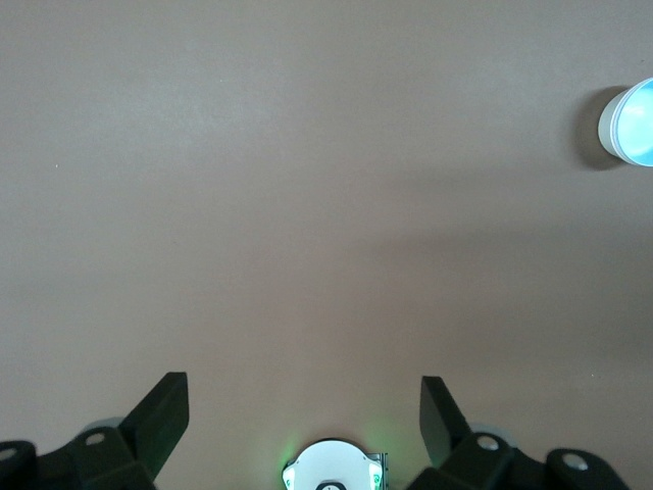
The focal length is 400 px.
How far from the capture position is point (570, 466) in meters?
0.095

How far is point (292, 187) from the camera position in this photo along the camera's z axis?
607 mm

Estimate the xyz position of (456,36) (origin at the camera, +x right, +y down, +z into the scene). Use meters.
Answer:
(0.179, -0.301, 0.554)

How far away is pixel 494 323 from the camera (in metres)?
0.665

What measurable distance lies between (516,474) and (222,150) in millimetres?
573

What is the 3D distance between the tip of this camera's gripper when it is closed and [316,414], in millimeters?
595

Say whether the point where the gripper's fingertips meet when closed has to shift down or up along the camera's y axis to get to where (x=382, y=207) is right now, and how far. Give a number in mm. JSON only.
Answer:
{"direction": "up", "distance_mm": 127}

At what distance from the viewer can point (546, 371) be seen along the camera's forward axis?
688mm

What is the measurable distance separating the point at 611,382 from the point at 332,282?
0.530 m

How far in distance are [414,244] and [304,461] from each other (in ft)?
1.466

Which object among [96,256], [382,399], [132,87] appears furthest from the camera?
[382,399]

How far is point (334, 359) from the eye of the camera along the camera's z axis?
682mm

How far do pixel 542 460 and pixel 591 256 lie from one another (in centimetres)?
39.9

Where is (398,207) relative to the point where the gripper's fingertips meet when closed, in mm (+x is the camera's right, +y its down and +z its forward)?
(117, -127, 451)

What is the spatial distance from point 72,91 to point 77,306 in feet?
1.118

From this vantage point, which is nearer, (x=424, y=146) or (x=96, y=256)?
(x=424, y=146)

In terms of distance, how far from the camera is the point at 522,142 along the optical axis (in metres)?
0.591

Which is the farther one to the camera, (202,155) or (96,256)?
(96,256)

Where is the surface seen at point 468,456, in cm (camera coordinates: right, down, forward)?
(3.6, 5.4, 10.1)

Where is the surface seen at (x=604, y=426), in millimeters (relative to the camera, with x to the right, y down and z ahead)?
(502, 323, 717)

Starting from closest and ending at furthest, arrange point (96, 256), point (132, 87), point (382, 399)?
point (132, 87)
point (96, 256)
point (382, 399)

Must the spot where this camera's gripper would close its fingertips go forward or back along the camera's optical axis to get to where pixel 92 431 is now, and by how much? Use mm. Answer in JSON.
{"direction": "back", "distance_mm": 55}

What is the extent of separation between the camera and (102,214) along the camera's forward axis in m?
0.617

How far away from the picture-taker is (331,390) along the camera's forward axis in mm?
698

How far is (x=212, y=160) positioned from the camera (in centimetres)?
59.6

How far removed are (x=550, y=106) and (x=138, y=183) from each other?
63.0cm

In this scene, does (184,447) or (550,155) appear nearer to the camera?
(550,155)
